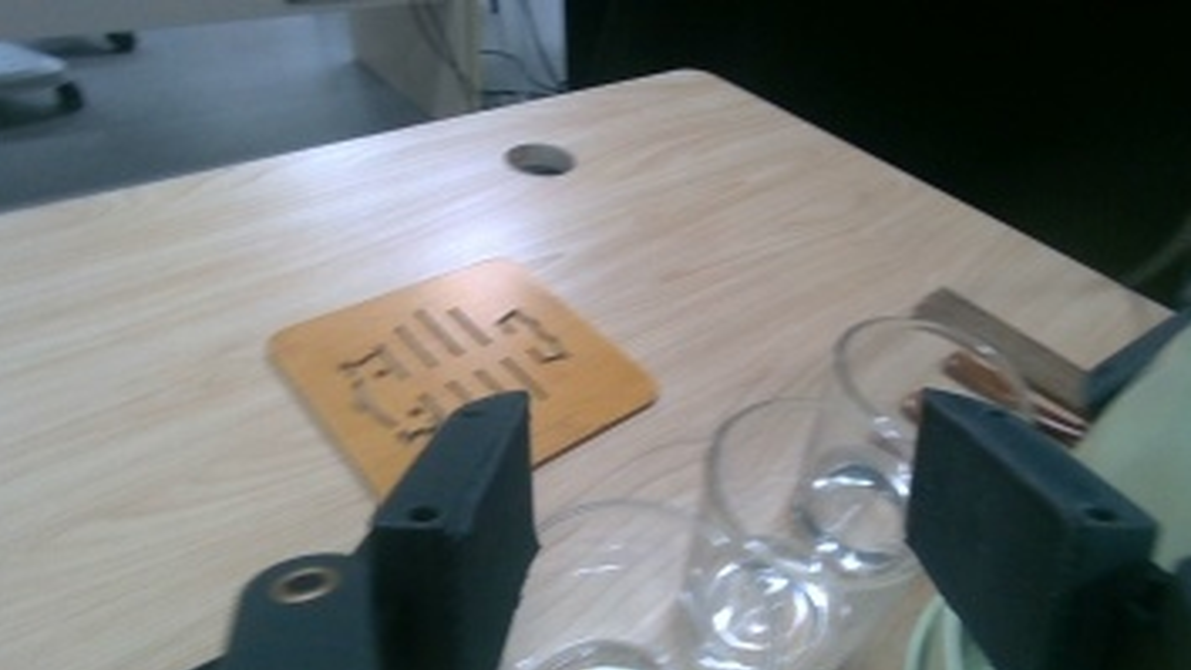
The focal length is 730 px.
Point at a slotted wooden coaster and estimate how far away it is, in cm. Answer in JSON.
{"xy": [469, 335], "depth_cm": 37.1}
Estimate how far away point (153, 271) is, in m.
0.376
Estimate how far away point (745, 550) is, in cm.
20.7
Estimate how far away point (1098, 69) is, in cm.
107.2
